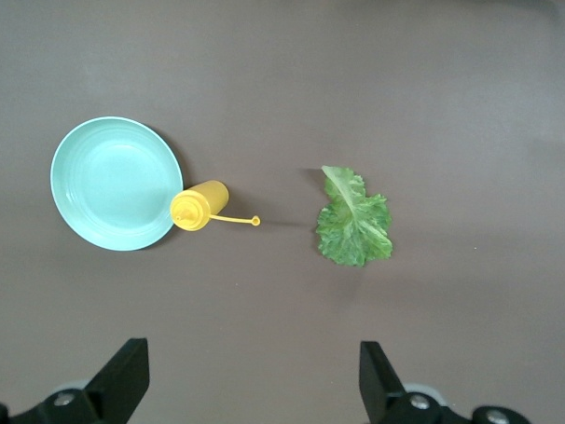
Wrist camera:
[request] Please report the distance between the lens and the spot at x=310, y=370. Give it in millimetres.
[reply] ~606 millimetres.
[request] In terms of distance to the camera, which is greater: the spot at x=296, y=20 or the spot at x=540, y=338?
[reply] The spot at x=540, y=338.
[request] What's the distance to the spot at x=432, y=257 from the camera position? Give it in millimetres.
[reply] ~563 millimetres.
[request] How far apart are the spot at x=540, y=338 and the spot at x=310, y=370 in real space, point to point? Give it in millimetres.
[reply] ~381 millimetres.
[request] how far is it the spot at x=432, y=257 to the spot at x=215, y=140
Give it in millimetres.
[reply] ~379 millimetres.
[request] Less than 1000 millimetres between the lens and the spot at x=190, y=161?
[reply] Yes.
